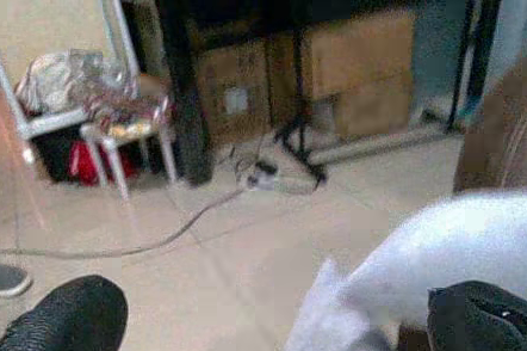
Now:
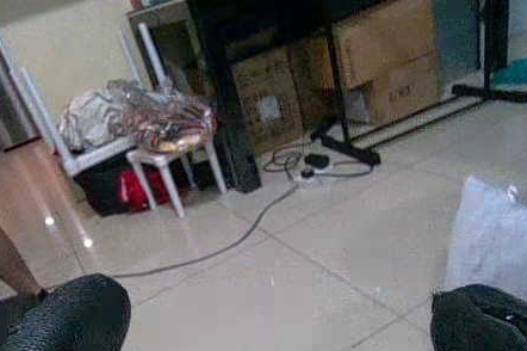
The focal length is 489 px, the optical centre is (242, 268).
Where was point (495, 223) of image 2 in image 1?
[318, 322]
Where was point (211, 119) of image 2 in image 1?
[166, 110]
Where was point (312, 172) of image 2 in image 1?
[258, 181]
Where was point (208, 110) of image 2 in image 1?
[165, 99]
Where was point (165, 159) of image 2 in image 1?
[113, 143]
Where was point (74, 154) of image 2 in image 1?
[30, 117]
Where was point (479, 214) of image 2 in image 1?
[316, 304]
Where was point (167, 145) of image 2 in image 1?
[116, 130]
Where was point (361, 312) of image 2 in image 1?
[249, 341]
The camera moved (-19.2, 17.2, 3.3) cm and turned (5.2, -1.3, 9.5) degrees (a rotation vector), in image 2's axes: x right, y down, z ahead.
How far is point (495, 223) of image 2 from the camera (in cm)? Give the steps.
In image 1: (318, 322)
Lens distortion: small
With the camera's turn undone = (318, 322) rotated by (-5.2, 1.3, -9.5) degrees = (342, 353)
Disparity in x = 342 - 495 = -153 px
Pixels from centre = 342 - 242 = 100 px
Depth = (focal length * move right - pixels from centre * move ahead) / disparity = (489 * (-19.2) - 100 * 3.3) / (-153) = (-9388.8 - 330) / (-153) = -9718.8 / (-153) = 63.5 cm
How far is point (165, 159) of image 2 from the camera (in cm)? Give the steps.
In image 1: (113, 143)
Lens distortion: small
With the camera's turn undone = (113, 143) rotated by (-5.2, 1.3, -9.5) degrees = (112, 211)
Disparity in x = 112 - 165 = -53 px
Pixels from centre = 112 - 242 = -130 px
Depth = (focal length * move right - pixels from centre * move ahead) / disparity = (489 * (-19.2) - (-130) * 3.3) / (-53) = (-9388.8 - (-429)) / (-53) = -8959.8 / (-53) = 169.1 cm
